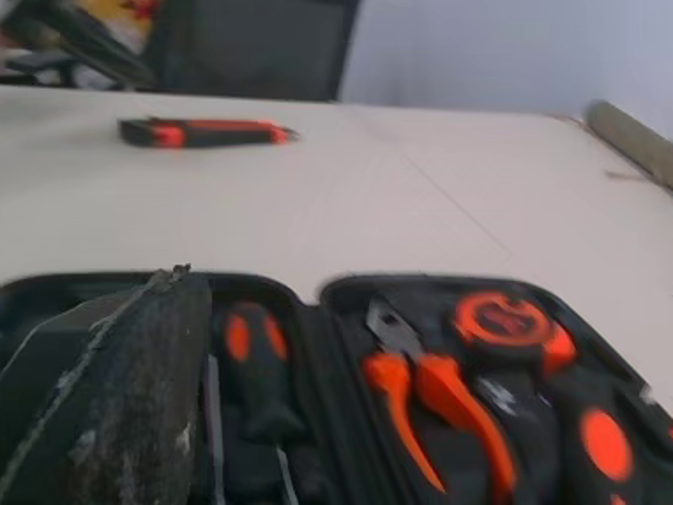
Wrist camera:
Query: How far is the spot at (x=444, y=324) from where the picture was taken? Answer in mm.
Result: about 349mm
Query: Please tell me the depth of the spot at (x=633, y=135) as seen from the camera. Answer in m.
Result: about 0.744m
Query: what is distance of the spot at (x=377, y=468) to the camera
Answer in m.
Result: about 0.253m
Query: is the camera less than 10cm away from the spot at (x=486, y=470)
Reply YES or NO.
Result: NO
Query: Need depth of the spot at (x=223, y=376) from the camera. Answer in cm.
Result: about 30.2cm
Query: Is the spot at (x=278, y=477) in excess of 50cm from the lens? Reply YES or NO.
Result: NO
